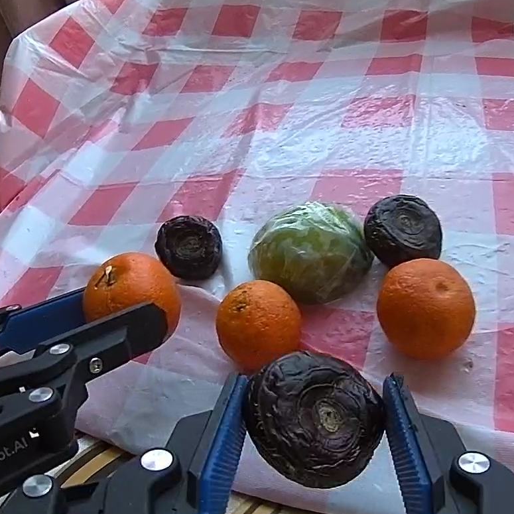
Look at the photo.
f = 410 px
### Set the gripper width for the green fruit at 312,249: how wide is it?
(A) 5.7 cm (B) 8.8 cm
(A) 5.7 cm

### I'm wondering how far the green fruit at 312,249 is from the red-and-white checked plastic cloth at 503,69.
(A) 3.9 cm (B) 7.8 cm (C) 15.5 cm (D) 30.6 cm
(D) 30.6 cm

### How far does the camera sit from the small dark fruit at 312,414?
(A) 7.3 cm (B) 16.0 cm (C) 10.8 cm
(C) 10.8 cm

